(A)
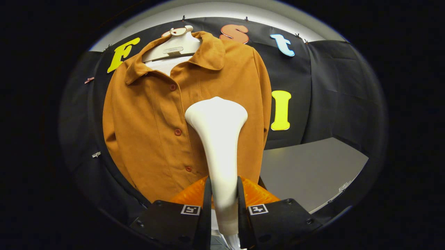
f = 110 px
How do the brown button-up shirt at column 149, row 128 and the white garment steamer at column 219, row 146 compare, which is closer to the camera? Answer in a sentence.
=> The white garment steamer is in front.
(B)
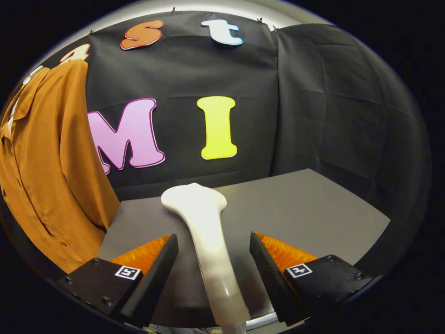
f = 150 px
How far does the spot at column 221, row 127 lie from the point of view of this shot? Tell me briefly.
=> Maybe 0.688 m.
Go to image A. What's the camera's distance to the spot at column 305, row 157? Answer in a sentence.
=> I'd estimate 0.307 m.
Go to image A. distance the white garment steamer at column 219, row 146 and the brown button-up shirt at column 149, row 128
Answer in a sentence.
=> It comes to 0.169 m.
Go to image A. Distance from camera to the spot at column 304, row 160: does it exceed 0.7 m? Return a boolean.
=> False
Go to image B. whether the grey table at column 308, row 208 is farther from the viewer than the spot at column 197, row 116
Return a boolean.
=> False
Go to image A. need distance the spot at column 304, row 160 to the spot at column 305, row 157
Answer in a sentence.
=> It's about 0.025 m.
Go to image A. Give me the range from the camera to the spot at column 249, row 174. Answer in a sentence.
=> Its depth is about 0.246 m.
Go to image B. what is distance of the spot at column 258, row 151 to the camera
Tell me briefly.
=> 0.819 m or so.
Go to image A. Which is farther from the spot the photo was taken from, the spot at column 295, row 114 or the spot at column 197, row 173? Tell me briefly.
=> Farther: the spot at column 295, row 114
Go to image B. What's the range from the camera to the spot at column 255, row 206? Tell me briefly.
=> Estimated at 0.260 m.
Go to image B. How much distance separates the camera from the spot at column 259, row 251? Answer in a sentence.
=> That's 0.106 m.
